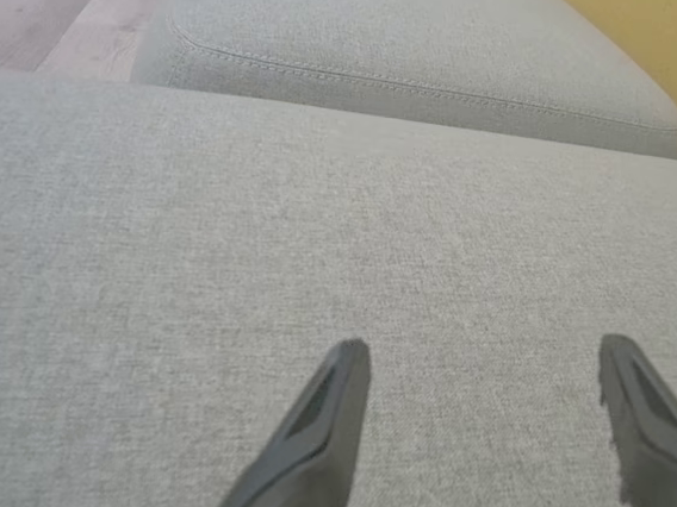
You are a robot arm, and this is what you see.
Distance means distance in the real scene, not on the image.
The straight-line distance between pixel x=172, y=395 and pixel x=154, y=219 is 8.3 cm.
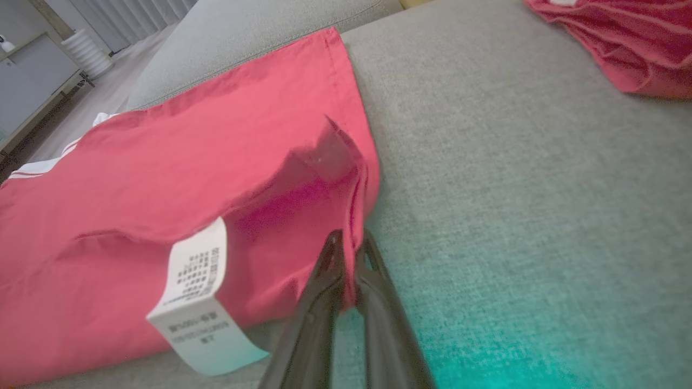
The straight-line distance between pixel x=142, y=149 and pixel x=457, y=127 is 23.1 cm.
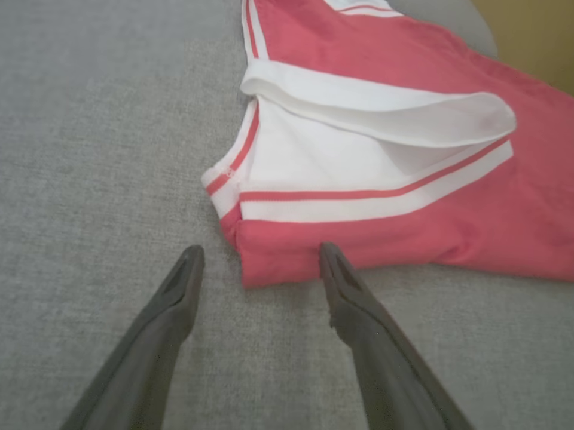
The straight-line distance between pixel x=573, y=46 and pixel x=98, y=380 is 77.2 cm.
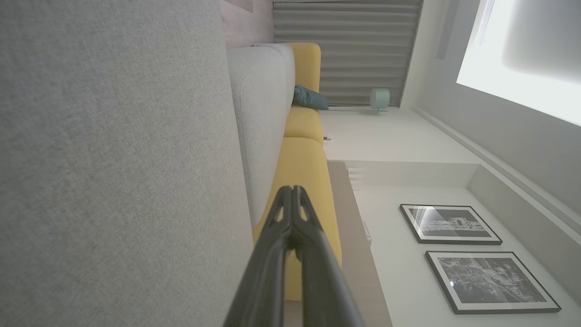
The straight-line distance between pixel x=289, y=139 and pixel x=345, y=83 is 243.9 cm.
